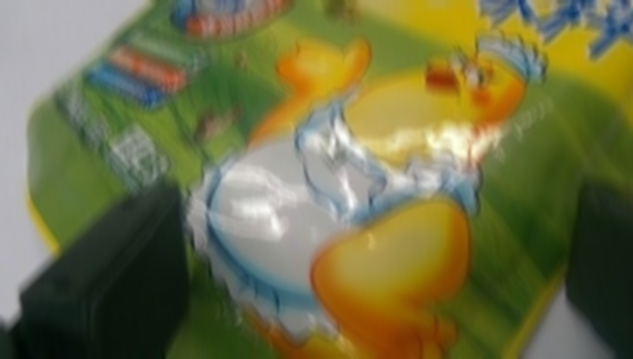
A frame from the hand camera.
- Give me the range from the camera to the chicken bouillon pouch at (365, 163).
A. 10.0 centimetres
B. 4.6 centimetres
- A.
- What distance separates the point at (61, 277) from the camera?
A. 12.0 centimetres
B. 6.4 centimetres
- B.
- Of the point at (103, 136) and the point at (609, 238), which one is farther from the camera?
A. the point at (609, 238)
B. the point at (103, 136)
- B.
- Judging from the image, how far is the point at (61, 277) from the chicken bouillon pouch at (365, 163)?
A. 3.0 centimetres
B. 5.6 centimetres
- B.
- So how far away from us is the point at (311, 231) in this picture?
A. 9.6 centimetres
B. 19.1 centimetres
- A.
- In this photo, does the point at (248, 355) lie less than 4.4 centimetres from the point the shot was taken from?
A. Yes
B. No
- B.
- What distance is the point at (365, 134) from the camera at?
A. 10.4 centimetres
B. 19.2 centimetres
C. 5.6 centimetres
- A.
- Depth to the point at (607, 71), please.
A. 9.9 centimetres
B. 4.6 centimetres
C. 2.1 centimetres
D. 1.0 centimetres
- A.
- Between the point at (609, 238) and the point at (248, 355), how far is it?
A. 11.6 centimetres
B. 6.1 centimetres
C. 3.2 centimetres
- B.
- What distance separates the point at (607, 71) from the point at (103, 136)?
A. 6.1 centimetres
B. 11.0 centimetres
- B.
